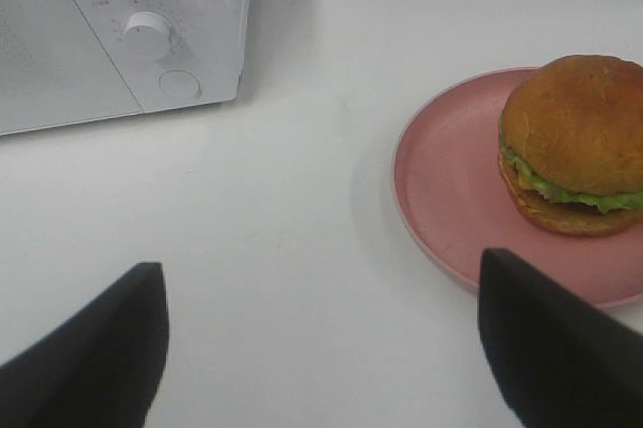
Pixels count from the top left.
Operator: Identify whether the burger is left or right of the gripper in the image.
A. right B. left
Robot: A
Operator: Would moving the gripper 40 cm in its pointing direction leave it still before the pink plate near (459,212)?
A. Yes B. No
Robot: B
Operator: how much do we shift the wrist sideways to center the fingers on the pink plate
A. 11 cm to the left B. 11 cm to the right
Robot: B
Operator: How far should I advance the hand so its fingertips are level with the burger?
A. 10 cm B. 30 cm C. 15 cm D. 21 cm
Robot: D
